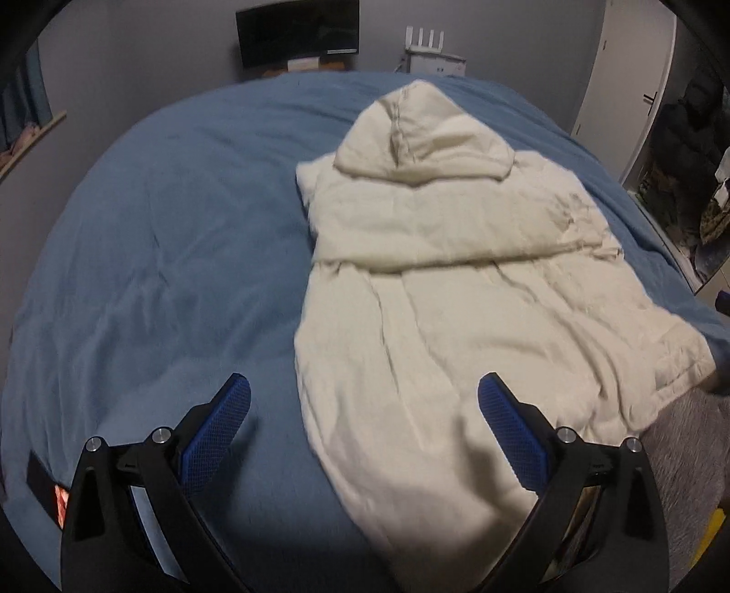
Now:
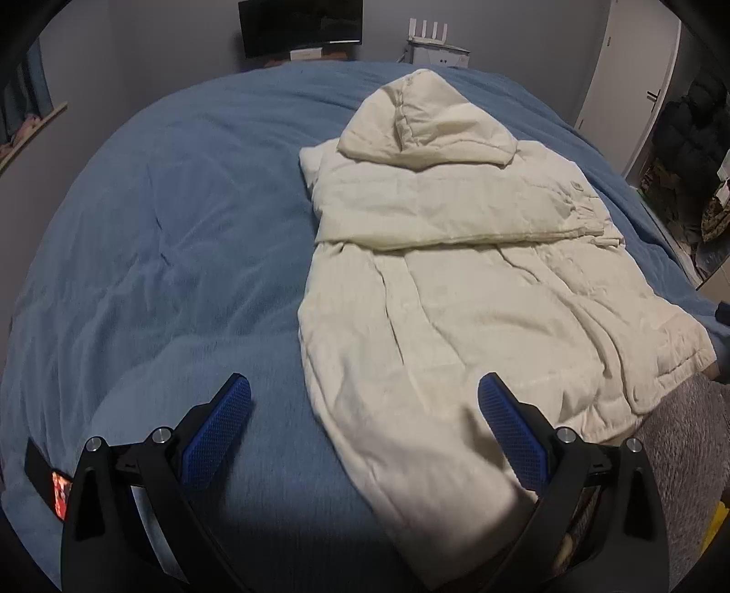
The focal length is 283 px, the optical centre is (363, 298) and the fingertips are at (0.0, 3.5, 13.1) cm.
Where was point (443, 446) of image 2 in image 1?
[436, 479]
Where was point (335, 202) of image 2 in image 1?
[332, 221]
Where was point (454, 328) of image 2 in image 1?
[449, 353]
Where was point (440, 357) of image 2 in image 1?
[435, 385]
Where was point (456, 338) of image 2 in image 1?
[452, 365]
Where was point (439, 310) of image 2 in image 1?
[435, 334]
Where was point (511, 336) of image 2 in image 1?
[507, 360]
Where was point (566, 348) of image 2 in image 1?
[562, 371]
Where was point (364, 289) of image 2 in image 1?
[360, 312]
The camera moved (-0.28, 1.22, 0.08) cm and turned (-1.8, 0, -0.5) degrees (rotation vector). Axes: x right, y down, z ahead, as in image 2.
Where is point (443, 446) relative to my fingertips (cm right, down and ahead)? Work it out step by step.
In image 1: (436, 479)
Lens distortion: too large to triangulate
Depth by eye ~ 9.6 cm
Right of the camera ~ 3.1 cm
Down from the camera ~ 5.7 cm
Offset = (right, down, depth) - fingertips = (3.1, 5.7, 9.6) - (0.0, 3.5, 13.1) = (3.1, 2.2, -3.5) cm
Between the fingers? maybe
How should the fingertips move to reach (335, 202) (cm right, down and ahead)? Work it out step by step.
In image 1: (332, 221)
Lens distortion: small
Without the rotation = (332, 221) rotated by (1.8, 0, 0.5) degrees = (332, 211)
Parallax in y = 211 - 202 = 9 px, too small to triangulate
Depth by eye ~ 31.4 cm
Right of the camera ~ -3.3 cm
Down from the camera ~ -11.2 cm
Offset = (right, down, depth) - fingertips = (-3.3, -11.2, 31.4) - (0.0, 3.5, 13.1) = (-3.3, -14.7, 18.3) cm
Between the fingers? no
